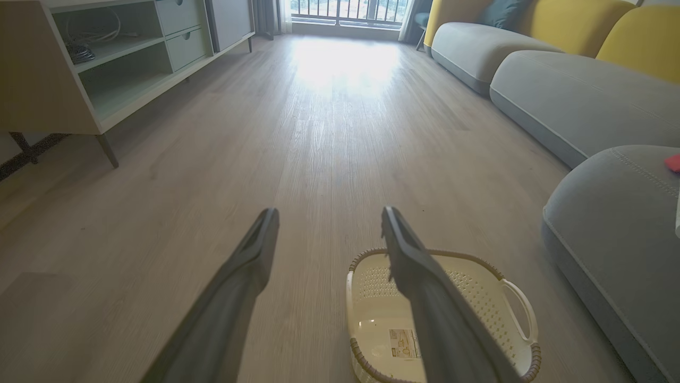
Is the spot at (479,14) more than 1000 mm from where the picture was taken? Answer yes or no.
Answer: yes
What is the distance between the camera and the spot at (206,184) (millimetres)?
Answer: Close to 894 mm.
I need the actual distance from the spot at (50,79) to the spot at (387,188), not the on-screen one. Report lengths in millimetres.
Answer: Best guess: 1079 mm.
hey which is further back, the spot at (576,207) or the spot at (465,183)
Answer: The spot at (465,183) is further.
